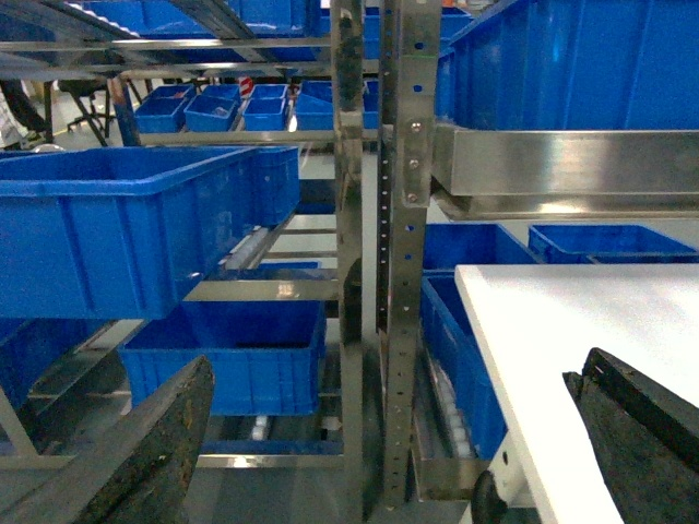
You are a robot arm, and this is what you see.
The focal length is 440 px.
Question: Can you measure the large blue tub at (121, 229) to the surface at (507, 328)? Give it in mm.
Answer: ~433 mm.

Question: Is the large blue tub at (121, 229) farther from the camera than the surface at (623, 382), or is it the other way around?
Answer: The large blue tub at (121, 229).

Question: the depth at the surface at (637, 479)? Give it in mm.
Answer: ~84 mm.

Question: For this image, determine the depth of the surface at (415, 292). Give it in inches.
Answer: ~28.8 in.

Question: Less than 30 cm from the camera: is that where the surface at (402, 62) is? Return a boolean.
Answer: False

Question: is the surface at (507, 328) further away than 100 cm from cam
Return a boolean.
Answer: False

